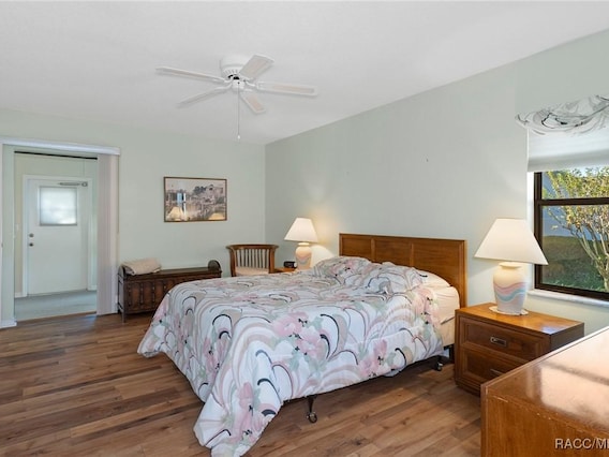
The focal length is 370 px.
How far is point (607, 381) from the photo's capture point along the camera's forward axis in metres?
1.02

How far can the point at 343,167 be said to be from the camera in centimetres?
451

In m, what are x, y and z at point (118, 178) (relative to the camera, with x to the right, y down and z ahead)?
(-2.48, -0.66, 4.80)

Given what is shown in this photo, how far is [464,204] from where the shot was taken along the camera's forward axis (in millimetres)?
3259

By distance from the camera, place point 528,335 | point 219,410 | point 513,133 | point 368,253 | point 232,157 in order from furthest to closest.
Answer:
point 232,157, point 368,253, point 513,133, point 528,335, point 219,410

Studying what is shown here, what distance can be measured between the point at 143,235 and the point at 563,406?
5029 mm

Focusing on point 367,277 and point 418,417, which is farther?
point 367,277

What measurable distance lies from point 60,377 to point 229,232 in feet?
10.4

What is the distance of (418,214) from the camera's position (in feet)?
12.0

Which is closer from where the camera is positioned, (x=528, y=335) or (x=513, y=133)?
(x=528, y=335)

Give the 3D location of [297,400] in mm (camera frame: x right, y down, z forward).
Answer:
(-51, 1197, 2555)

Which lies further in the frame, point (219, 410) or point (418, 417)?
point (418, 417)

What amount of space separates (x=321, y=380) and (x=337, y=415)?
0.29 metres

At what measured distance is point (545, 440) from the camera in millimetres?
863

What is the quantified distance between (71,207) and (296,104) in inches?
181

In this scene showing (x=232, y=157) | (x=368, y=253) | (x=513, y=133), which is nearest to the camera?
(x=513, y=133)

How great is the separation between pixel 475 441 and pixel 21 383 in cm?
324

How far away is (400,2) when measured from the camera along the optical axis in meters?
2.10

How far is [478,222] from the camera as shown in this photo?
3150 mm

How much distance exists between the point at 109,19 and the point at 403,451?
307 cm

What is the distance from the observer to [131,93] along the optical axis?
354cm

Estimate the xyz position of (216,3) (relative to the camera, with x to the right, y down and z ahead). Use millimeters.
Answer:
(-506, -1281, 2077)

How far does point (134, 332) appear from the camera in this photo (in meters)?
4.09
